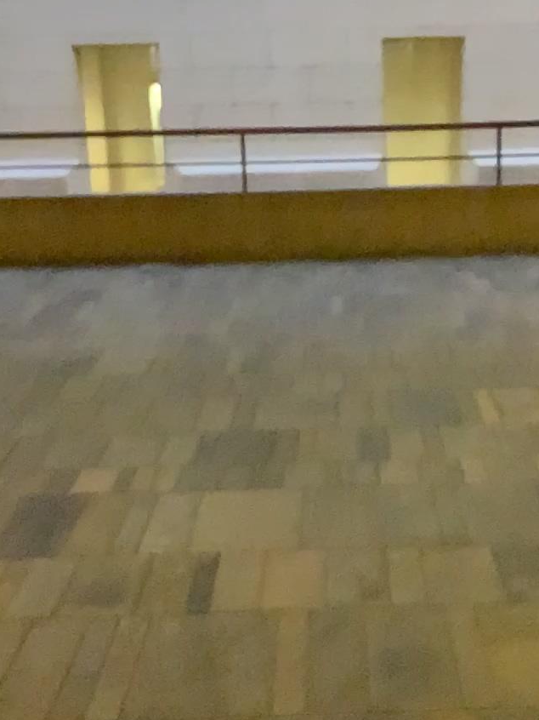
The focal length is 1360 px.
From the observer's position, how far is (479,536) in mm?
4144

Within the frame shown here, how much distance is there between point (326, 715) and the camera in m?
3.13

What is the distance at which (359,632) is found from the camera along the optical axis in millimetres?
3562

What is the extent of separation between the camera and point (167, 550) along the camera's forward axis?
4147 mm
